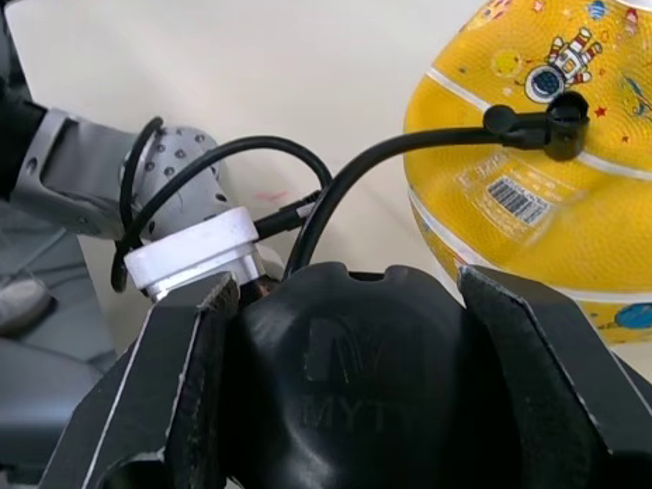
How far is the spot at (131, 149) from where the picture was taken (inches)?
11.2 in.
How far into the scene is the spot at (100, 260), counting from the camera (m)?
0.349 m.
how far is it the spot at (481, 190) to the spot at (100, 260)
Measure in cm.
23.8 cm.
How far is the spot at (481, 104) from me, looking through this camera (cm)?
26.6 cm.
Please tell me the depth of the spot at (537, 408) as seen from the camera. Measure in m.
0.071 m.
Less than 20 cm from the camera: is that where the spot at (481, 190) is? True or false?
False.
